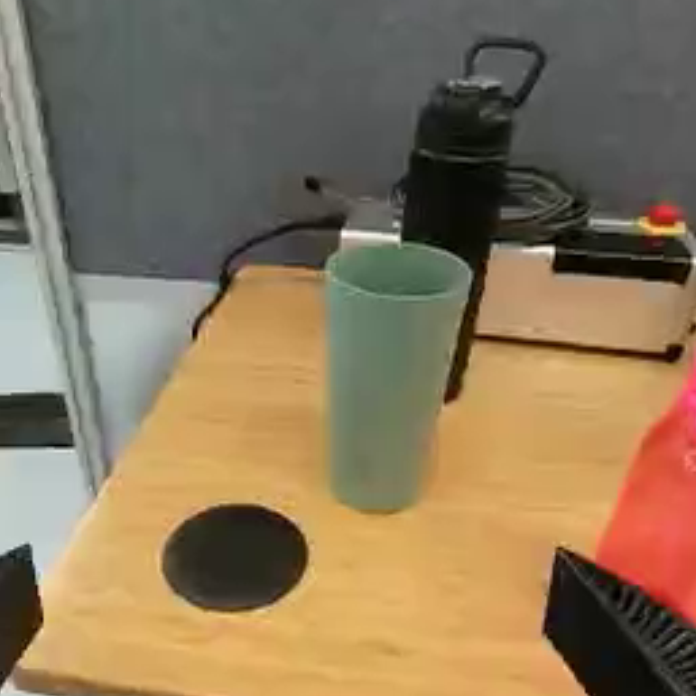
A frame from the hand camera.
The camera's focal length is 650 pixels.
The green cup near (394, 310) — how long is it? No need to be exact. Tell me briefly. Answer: About 7 inches.
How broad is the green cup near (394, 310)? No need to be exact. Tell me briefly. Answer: Probably around 3 inches.
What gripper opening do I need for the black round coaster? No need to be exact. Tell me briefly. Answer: 4 inches, roughly.
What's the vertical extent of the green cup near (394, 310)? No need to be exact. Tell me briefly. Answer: It's 7 inches tall.
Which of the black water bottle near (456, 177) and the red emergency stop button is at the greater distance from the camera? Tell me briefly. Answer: The more distant is the red emergency stop button.
